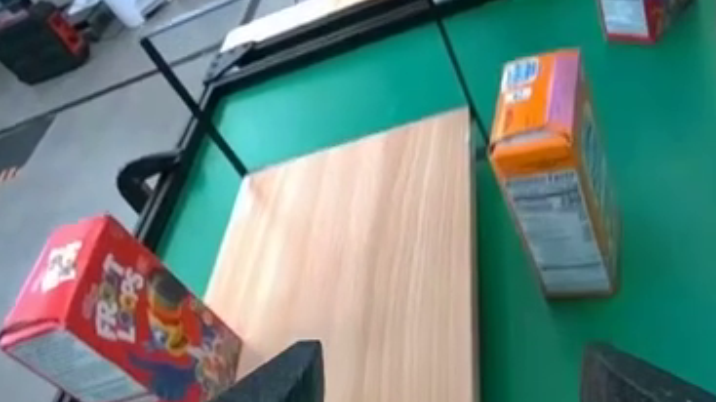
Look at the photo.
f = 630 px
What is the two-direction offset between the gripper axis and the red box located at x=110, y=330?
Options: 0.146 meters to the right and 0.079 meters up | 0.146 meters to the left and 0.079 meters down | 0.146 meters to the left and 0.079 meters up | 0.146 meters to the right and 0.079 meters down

0.146 meters to the left and 0.079 meters down

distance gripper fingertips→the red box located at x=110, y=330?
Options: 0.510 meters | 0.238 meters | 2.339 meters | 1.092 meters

0.238 meters

